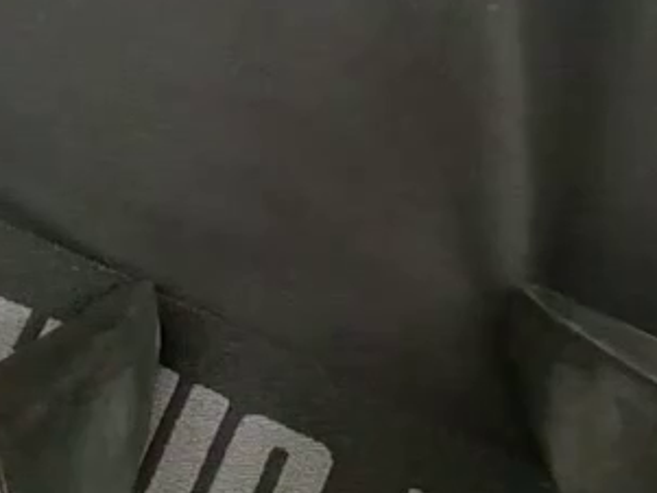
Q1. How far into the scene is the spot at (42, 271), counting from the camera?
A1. 104 millimetres.

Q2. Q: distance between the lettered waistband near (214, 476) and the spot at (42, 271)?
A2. 40 millimetres.

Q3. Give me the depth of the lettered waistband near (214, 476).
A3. 106 millimetres.

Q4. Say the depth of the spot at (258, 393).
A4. 109 millimetres.

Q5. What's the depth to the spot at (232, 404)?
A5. 108 millimetres.

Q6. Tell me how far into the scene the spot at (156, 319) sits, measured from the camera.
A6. 104 millimetres.

